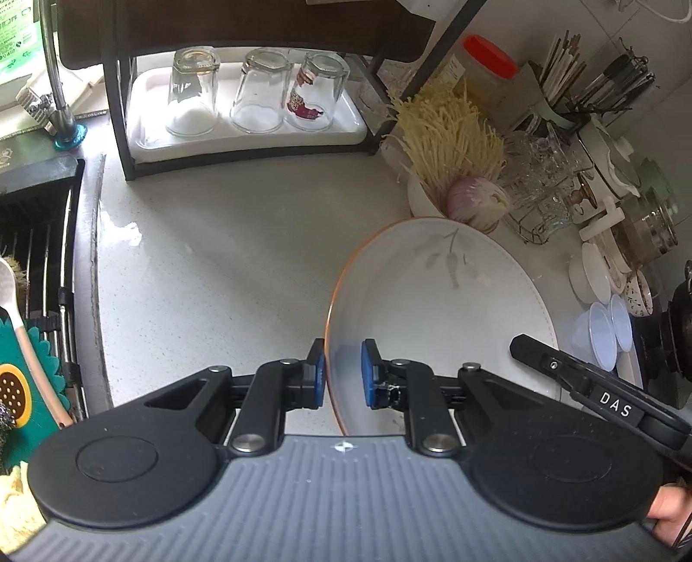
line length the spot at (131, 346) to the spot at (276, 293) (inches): 5.3
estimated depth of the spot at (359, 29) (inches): 11.2
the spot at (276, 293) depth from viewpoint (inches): 10.9
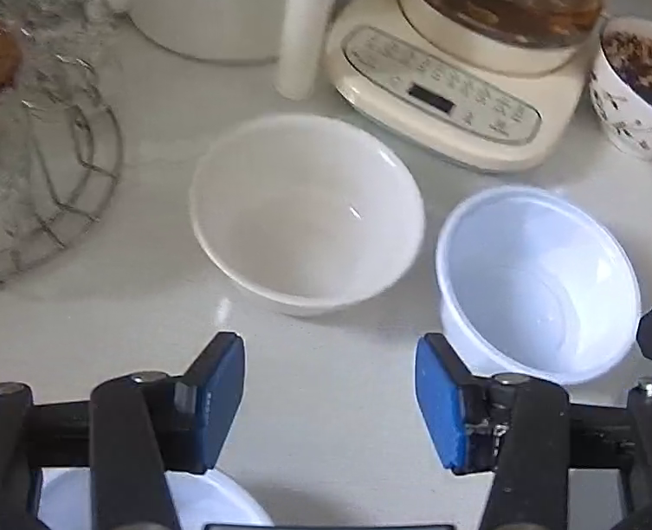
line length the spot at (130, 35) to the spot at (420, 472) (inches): 14.0
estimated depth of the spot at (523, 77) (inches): 17.0
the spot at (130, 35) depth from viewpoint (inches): 17.4
